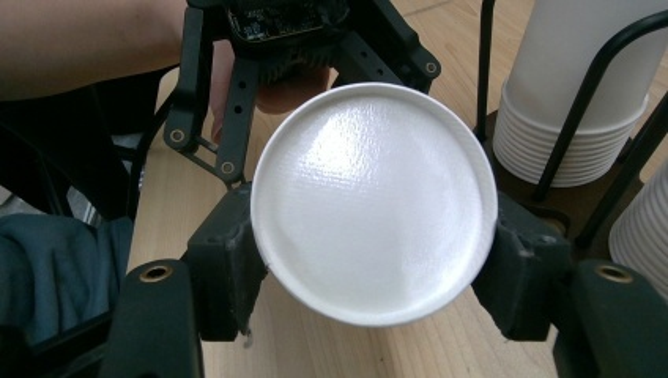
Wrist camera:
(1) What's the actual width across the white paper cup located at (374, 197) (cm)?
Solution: 5.6 centimeters
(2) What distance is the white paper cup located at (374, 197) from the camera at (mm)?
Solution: Somewhere near 80 millimeters.
